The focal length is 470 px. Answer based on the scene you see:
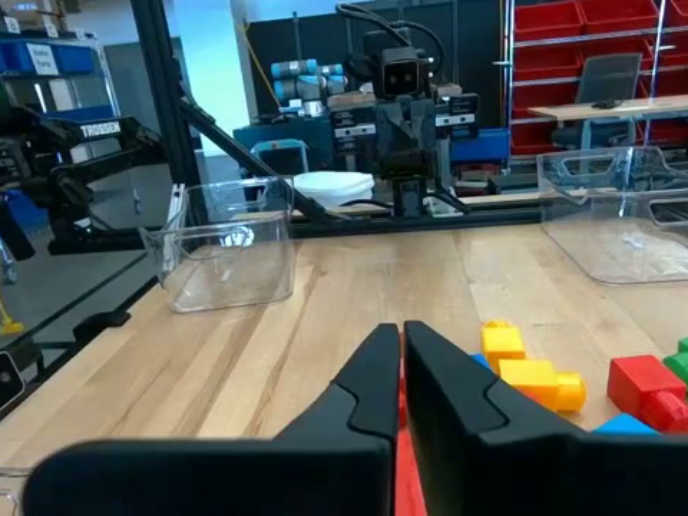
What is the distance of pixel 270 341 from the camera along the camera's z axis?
1.547 feet

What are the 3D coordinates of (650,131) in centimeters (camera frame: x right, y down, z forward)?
(263.2, -109.1, 388.3)

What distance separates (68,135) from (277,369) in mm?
629

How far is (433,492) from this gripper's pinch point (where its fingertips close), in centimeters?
3.8

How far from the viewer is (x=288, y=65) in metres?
2.885

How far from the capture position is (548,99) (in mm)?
4336

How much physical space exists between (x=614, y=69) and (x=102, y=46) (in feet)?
14.834

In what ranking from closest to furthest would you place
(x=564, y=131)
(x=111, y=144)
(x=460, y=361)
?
(x=460, y=361) → (x=111, y=144) → (x=564, y=131)

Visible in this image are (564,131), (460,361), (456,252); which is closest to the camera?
(460,361)

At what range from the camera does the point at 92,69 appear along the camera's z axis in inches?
168.54

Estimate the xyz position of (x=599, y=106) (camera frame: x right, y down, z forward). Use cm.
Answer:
(192.9, -113.9, 341.8)

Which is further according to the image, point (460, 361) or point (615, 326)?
point (615, 326)

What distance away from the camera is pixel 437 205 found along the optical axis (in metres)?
0.776

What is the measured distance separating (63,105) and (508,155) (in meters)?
3.824

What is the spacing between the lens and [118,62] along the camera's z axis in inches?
172.32

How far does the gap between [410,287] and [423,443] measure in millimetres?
479

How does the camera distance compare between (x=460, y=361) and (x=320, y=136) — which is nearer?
(x=460, y=361)

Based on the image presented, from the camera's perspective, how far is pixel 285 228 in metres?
0.532

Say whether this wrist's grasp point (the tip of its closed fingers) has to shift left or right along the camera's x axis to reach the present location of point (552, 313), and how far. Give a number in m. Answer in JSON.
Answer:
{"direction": "right", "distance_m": 0.199}

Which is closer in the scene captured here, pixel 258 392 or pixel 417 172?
pixel 258 392

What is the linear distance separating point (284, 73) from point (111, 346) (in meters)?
2.732

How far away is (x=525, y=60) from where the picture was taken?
4.298 meters

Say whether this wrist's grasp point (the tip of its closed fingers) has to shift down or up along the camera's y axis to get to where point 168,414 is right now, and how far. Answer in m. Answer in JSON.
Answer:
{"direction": "down", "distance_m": 0.110}

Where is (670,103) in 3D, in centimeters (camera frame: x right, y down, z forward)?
(226.6, -107.1, 313.2)

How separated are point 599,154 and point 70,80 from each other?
464.3cm

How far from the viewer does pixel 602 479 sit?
1.36 inches

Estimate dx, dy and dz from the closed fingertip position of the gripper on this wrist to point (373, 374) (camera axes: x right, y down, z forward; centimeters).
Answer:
(-0.8, 0.0, -3.3)
